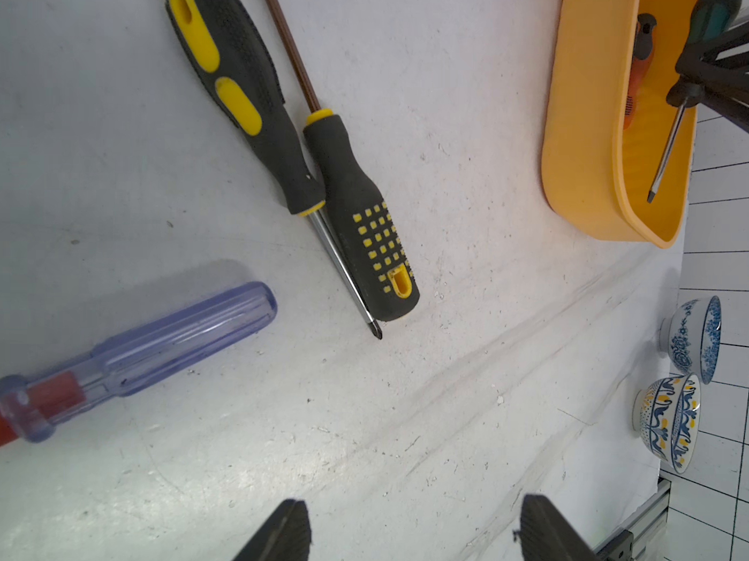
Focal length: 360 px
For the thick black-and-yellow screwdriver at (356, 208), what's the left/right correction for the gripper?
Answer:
Left 1.9 cm.
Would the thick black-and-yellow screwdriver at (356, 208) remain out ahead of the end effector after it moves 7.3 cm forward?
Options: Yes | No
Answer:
Yes
